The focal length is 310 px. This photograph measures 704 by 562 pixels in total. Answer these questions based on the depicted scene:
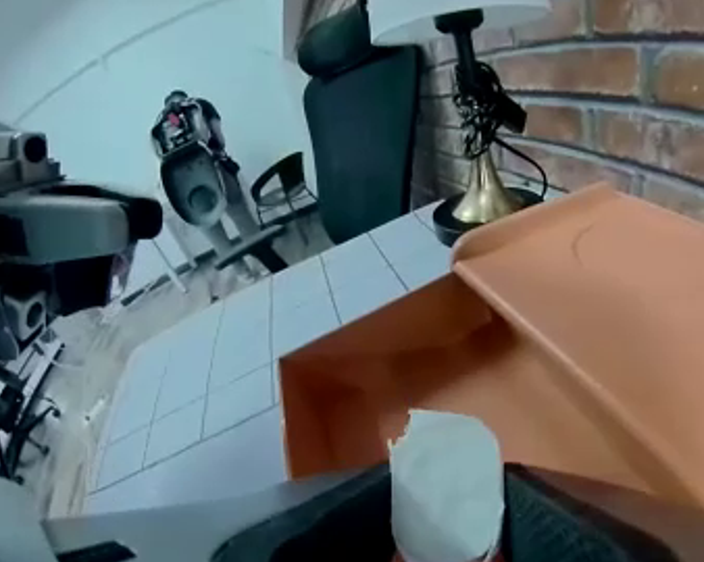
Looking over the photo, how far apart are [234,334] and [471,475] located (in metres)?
0.315

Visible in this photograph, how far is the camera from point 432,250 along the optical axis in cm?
33.8

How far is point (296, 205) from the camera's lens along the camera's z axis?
304.3 cm

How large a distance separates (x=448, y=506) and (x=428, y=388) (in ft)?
0.369

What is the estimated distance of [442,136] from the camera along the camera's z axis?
0.622 m

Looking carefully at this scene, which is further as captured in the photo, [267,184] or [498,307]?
[267,184]

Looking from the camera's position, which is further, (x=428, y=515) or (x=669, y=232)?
(x=669, y=232)

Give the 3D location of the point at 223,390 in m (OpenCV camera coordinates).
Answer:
(-0.118, 0.094, 0.277)

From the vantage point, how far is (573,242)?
0.148 metres

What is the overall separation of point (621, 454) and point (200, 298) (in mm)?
2766

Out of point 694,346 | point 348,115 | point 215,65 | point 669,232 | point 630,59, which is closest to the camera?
point 694,346

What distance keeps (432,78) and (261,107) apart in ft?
8.710

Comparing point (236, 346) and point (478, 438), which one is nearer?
point (478, 438)

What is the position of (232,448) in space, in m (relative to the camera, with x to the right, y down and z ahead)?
(-0.094, 0.119, 0.218)

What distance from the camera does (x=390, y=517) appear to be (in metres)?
0.083

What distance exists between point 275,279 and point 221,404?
18.9cm

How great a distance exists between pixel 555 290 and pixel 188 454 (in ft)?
0.934

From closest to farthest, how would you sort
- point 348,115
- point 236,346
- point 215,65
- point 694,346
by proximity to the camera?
point 694,346 < point 236,346 < point 348,115 < point 215,65

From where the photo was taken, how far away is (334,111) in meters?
0.850

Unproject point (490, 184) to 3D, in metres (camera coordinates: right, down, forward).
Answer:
(0.141, -0.106, 0.304)

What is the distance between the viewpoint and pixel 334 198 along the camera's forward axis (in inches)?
39.16

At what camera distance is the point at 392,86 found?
0.618 m

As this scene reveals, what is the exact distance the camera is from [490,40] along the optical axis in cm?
35.5
